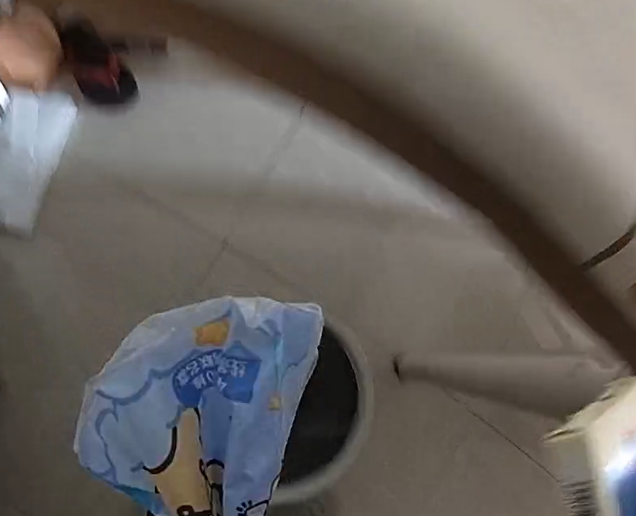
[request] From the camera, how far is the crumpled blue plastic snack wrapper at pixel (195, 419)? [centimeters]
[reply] 8.7 cm
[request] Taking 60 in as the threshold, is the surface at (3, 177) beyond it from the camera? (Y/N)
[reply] N
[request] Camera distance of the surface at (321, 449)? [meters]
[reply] 0.605 m
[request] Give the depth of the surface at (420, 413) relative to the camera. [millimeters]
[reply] 868 mm
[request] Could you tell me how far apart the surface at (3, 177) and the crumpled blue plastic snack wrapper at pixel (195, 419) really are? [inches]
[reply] 31.3 in
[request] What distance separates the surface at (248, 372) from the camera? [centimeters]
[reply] 9.2 cm
